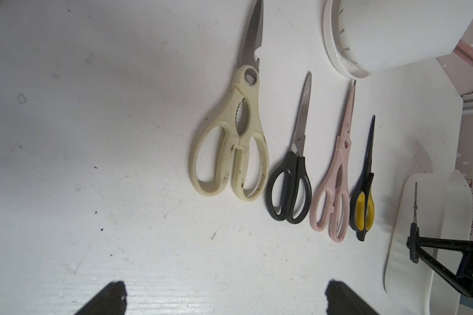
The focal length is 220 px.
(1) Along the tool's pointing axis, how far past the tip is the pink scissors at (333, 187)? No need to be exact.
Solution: Approx. 19 centimeters.
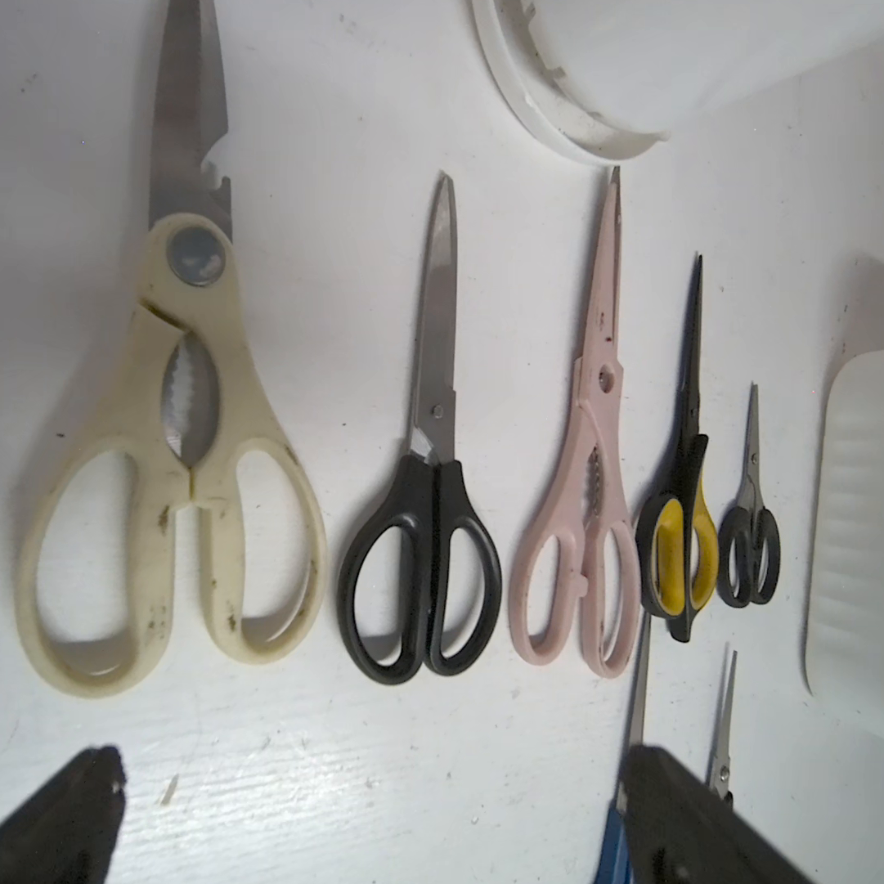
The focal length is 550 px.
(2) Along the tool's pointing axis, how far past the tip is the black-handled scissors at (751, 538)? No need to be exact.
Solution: Approx. 19 centimeters.
